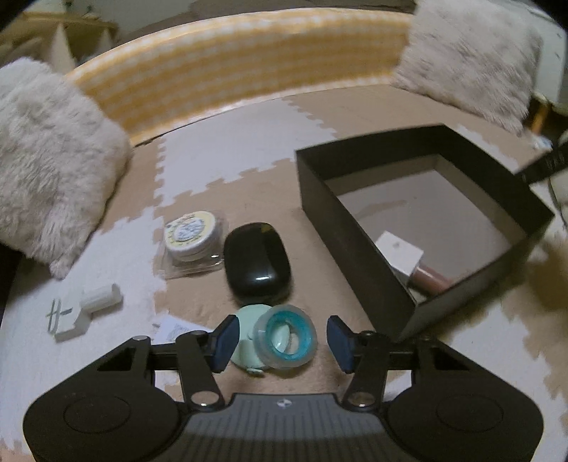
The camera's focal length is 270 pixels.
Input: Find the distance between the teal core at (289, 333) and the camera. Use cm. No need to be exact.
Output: Roughly 18 cm from the viewpoint.
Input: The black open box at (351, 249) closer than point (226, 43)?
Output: Yes.
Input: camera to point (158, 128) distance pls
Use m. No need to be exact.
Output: Depth: 0.50 m.
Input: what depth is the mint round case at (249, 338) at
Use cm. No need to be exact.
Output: It's 18 cm away.
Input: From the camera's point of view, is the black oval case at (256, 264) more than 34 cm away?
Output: No.
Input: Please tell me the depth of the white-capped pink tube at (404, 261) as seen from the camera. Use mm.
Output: 191 mm, roughly.
